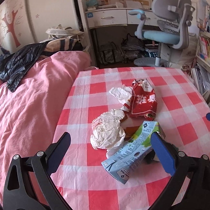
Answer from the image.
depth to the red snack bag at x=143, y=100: 26.0 centimeters
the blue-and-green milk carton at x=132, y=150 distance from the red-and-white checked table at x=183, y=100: 24.8 centimeters
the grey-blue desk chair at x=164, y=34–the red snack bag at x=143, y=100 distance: 59.9 centimeters
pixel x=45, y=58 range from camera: 49.6 centimeters
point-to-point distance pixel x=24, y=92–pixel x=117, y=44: 148.5 centimeters
